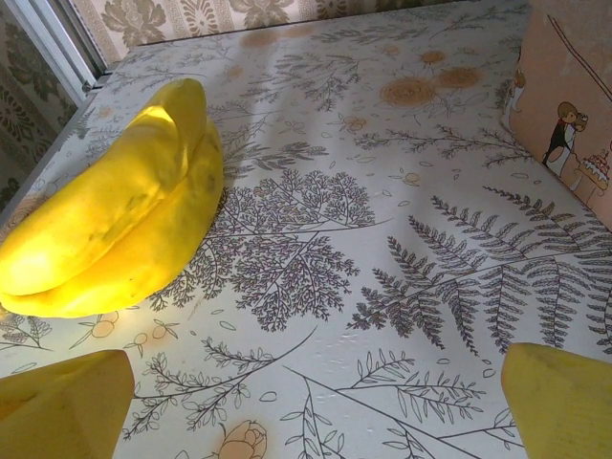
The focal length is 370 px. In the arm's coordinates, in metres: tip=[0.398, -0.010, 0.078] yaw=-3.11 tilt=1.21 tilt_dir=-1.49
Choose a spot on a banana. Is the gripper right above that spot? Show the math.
Banana: at (75, 229)
Spot straight below the gripper: (337, 433)
Offset right in the image ≈ -0.095 m
Offset up in the image ≈ 0.061 m
Image right, in the arm's axes = (cos(yaw), sin(yaw)) = (cos(-3.11), sin(-3.11)) = (-1.000, -0.032)
Image up, in the arm's axes = (-sin(yaw), cos(yaw)) = (0.032, -1.000)
Move = offset right × image right + offset up × image up = -0.095 × (-1.000, -0.032) + 0.061 × (0.032, -1.000) = (0.097, -0.058) m
New position = tip + move = (0.398, -0.010) + (0.097, -0.058) = (0.495, -0.068) m
Distance to move = √(0.097² + (-0.058)²) = 0.113 m
Lined up (within 0.02 m)? 0.113 ≥ 0.02, so no
